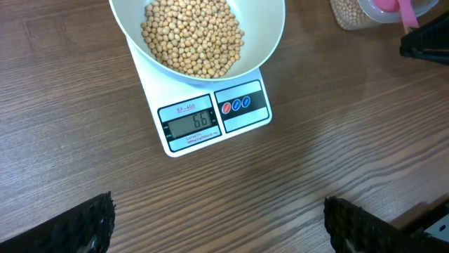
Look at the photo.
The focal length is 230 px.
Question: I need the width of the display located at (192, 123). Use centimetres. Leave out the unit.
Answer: 2.2

